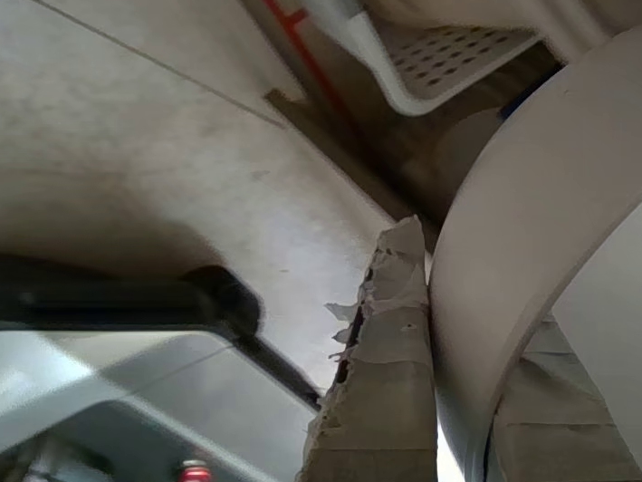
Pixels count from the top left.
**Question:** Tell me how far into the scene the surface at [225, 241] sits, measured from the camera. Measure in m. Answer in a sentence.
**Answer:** In this image, the depth of the surface at [225, 241] is roughly 0.747 m.

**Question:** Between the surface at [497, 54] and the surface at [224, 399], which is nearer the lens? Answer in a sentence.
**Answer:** Comparing the surface at [224, 399] with the surface at [497, 54], the nearer to the camera is the surface at [497, 54].

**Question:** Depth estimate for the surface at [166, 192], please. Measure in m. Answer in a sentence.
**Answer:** The surface at [166, 192] sits 0.693 m from the camera.

